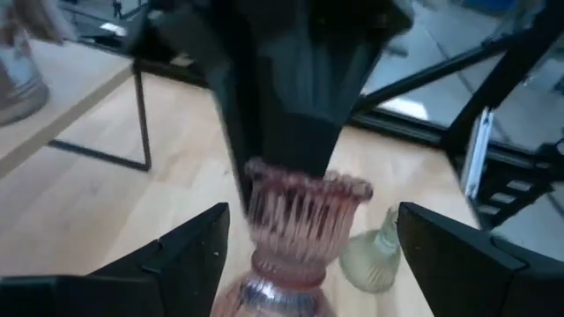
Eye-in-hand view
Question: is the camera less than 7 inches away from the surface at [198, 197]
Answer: no

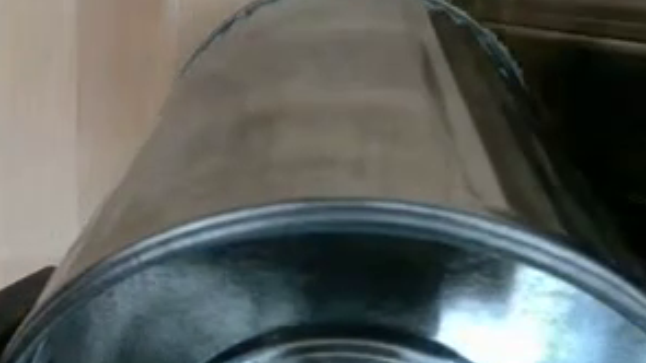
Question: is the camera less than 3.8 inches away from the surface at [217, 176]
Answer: yes

